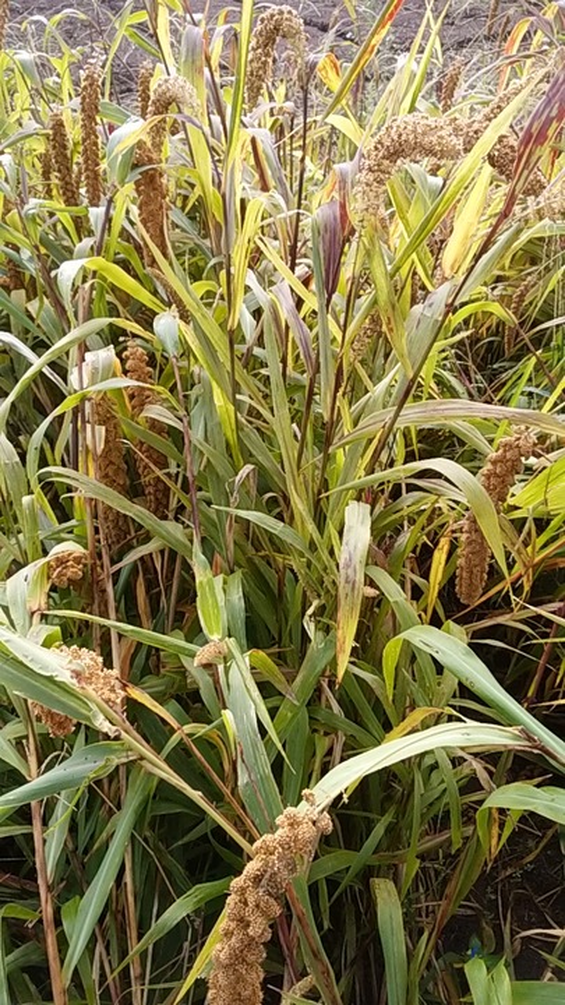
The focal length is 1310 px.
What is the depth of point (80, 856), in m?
1.309
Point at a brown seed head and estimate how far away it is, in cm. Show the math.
Location: (152, 425)
Edges: (134, 342), (159, 518)
Span in the image = √((159 − 134)² + (518 − 342)²) = 178 px
Physical span ≈ 18.7 cm
Distance from the camera = focal length × physical span ÷ span in the image = 1310 × 18.7 ÷ 178 = 137.6 cm
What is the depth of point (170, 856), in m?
1.340
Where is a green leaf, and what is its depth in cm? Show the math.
Location: (410, 750)
Edges: (302, 806), (516, 730)
Span in the image = √((516 − 302)² + (806 − 730)²) = 227 px
Physical span ≈ 17.2 cm
Distance from the camera = focal length × physical span ÷ span in the image = 1310 × 17.2 ÷ 227 = 99.3 cm
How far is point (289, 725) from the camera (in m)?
1.242
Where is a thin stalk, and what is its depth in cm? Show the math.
Location: (45, 881)
Edges: (28, 719), (59, 1004)
Span in the image = √((59 − 28)² + (1004 − 719)²) = 287 px
Physical span ≈ 24.8 cm
Distance from the camera = focal length × physical span ÷ span in the image = 1310 × 24.8 ÷ 287 = 113.2 cm
